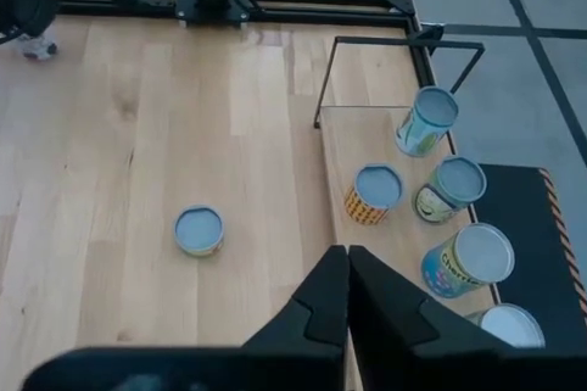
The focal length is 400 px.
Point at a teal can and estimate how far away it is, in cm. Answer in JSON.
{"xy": [431, 117], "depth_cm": 52.5}
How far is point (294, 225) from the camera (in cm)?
56.7
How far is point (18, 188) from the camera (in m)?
0.537
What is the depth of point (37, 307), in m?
0.478
